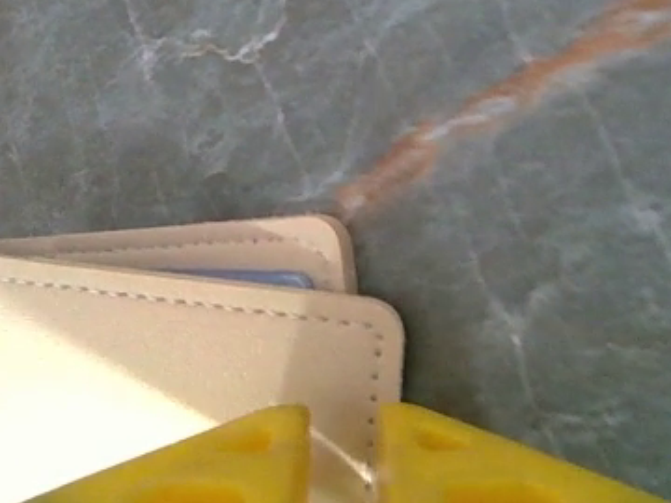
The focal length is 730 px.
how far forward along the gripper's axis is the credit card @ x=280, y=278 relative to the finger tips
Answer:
roughly 19 millimeters
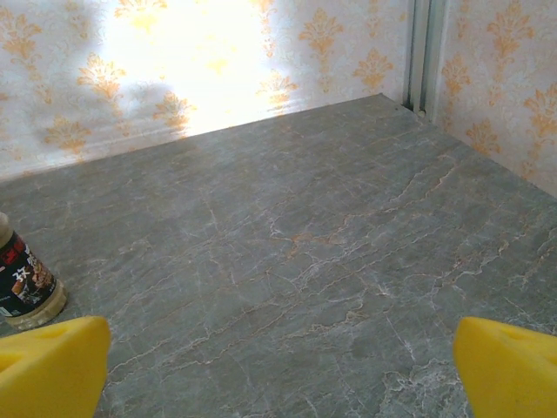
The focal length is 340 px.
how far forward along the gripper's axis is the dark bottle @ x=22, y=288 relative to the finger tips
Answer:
roughly 107 millimeters
